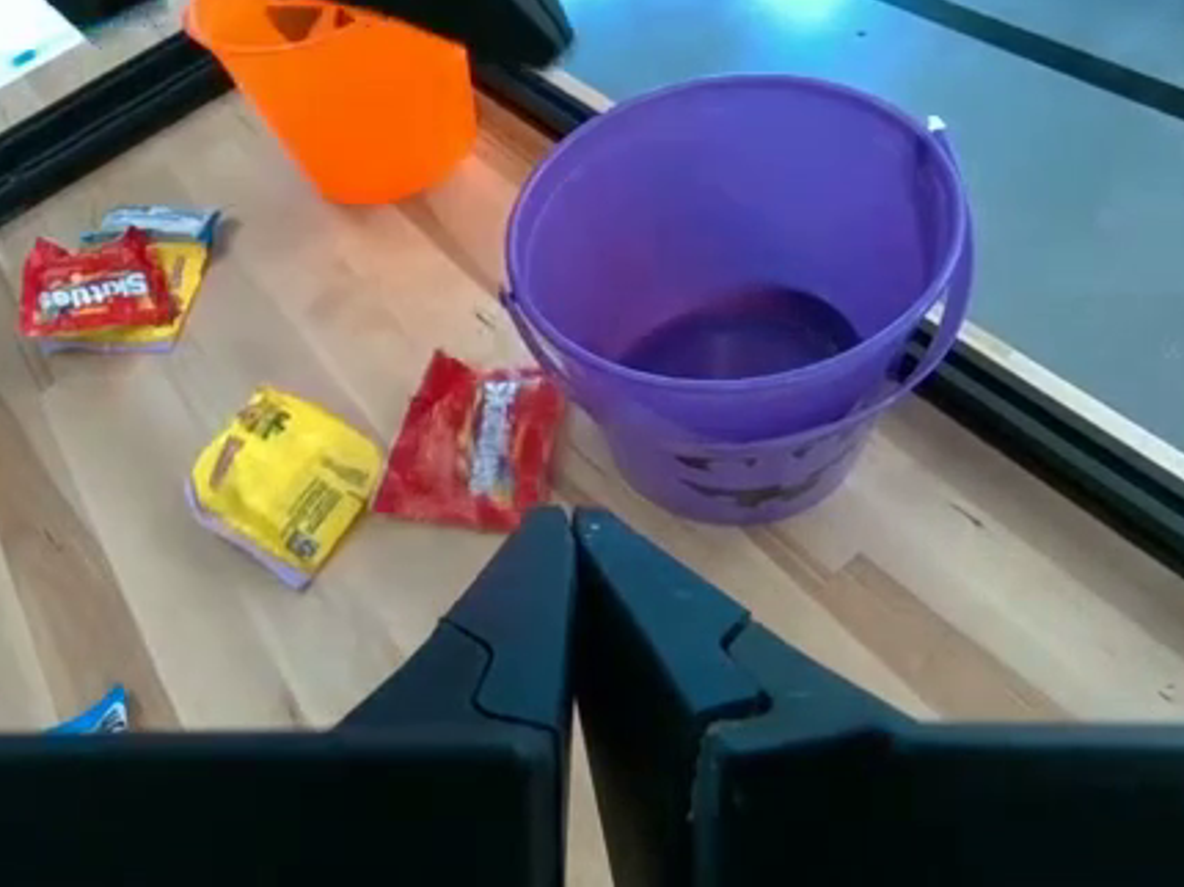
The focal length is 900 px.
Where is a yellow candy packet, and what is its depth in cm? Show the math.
Position in the image: (284, 477)
Endpoints: (237, 545), (330, 415)
Apparent size = √((330 - 237)² + (545 - 415)²) = 160 px
Physical size ≈ 7.0 cm
Depth = focal length × physical size / apparent size = 900 × 7.0 / 160 = 39.4 cm
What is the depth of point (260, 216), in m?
0.539
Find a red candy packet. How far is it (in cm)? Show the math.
Position in the image: (466, 472)
Endpoints: (403, 431), (549, 458)
Apparent size = √((549 - 403)² + (458 - 431)²) = 148 px
Physical size ≈ 6.8 cm
Depth = focal length × physical size / apparent size = 900 × 6.8 / 148 = 41.4 cm
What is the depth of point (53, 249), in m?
0.507
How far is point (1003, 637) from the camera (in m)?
0.306
